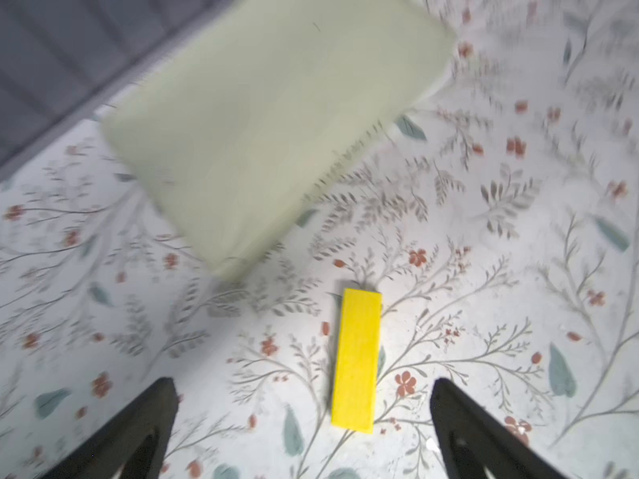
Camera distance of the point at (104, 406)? ~0.209 m
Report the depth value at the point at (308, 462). ~0.197 m
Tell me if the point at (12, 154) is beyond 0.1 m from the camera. Yep
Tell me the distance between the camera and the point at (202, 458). ~0.199 m
